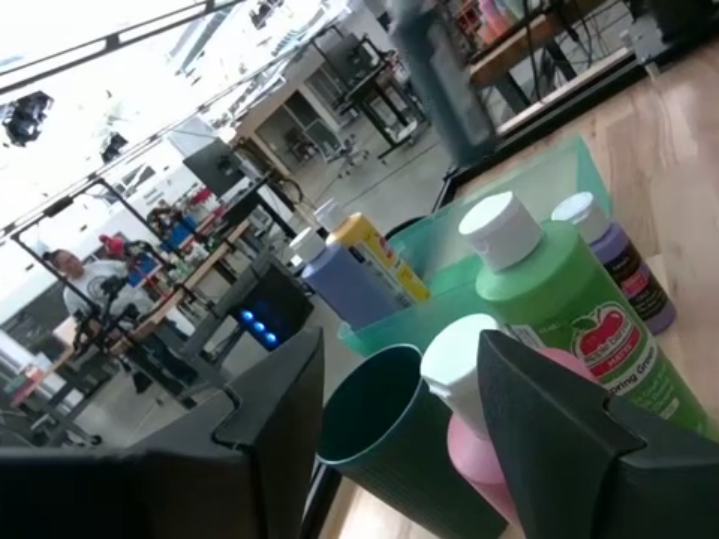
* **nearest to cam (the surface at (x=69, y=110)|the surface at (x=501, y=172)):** the surface at (x=501, y=172)
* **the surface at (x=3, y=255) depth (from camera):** 362 centimetres
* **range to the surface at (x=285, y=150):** 483 centimetres
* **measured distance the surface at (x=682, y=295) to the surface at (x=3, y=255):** 438 centimetres
